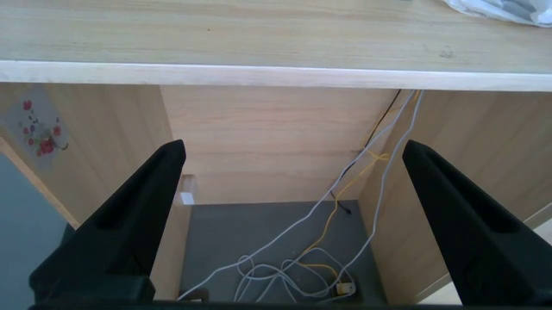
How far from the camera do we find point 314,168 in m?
1.067

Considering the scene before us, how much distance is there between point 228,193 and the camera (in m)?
1.145

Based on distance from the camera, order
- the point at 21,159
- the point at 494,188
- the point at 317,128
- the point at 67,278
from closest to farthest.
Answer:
the point at 67,278
the point at 21,159
the point at 494,188
the point at 317,128

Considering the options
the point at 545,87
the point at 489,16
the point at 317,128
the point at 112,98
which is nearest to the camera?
the point at 545,87

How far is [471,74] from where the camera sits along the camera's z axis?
0.251 meters

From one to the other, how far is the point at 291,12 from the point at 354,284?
100.2 centimetres

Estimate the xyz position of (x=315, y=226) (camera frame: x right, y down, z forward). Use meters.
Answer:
(0.176, 0.252, 1.164)

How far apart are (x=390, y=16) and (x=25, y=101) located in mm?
421

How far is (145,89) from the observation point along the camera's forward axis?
0.648m

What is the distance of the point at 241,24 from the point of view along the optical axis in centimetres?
26.6

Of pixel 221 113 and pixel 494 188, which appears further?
pixel 221 113

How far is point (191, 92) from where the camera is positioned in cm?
76.9

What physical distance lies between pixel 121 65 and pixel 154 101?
1.727ft

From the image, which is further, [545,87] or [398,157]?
[398,157]

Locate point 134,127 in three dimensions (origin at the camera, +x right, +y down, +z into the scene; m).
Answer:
(-0.290, -0.078, 0.599)

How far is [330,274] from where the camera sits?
1.058 m

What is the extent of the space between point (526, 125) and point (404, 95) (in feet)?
1.162

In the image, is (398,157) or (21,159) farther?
(398,157)

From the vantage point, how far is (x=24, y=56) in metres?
0.218

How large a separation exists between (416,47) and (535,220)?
0.472 meters

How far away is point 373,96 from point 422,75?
61.7 centimetres

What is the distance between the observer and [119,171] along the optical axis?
1.809ft

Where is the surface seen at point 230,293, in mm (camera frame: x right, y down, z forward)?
(-144, 450, 1001)
